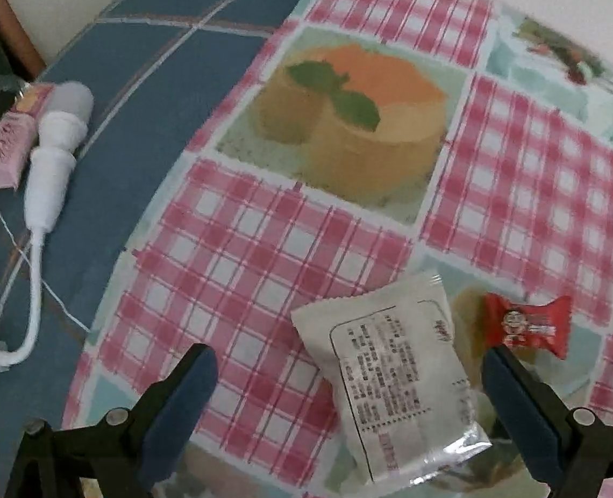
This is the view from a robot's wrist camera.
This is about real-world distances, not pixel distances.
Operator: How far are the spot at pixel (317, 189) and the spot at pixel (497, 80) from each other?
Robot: roughly 139 mm
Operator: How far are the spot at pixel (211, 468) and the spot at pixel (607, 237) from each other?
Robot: roughly 245 mm
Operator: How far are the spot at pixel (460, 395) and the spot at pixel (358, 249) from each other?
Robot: roughly 77 mm
